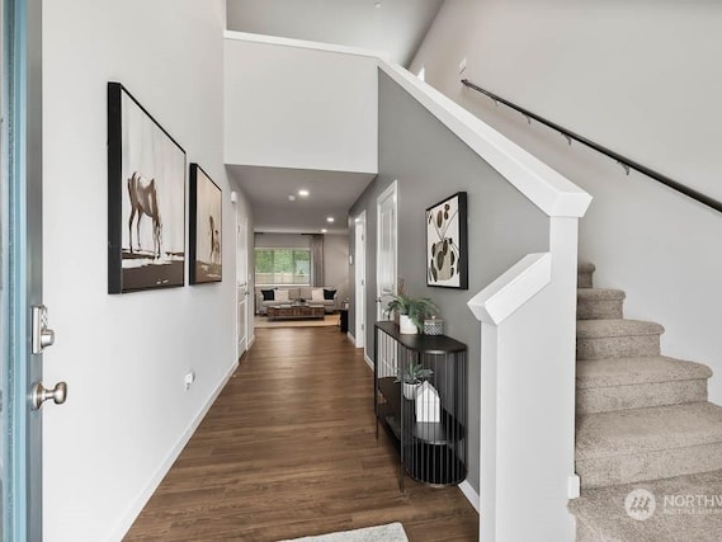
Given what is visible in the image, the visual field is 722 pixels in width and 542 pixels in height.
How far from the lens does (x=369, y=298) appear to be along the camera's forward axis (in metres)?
4.47

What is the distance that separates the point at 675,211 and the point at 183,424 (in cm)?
342

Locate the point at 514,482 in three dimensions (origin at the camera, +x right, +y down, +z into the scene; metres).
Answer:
(0.56, 0.77, 1.19)

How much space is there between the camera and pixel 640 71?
79.9 inches

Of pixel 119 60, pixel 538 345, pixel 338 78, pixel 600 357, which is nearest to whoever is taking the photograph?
pixel 538 345

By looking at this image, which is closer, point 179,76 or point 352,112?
point 179,76

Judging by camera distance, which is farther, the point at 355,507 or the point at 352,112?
the point at 352,112

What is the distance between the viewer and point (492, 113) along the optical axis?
11.7 ft

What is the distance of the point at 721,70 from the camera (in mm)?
1622

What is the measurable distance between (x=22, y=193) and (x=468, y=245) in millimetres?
1731

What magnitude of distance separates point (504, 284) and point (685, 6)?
2.09 metres

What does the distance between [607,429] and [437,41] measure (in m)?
5.43

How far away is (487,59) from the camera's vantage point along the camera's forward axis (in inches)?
145

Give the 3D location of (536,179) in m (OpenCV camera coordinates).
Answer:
(0.70, -0.36, 1.29)

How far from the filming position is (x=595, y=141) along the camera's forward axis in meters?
2.34

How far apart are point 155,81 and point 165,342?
150 cm

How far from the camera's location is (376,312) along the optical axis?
412 centimetres

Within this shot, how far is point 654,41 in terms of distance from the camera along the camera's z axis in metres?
1.95

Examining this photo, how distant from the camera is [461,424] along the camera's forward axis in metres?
1.87

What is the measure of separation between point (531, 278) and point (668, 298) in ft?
4.69

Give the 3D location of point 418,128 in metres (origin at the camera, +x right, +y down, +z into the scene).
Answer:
(0.45, -1.11, 2.58)

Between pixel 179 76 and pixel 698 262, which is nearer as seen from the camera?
pixel 698 262

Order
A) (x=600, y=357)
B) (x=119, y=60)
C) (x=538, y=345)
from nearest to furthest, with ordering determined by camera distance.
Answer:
(x=538, y=345), (x=119, y=60), (x=600, y=357)
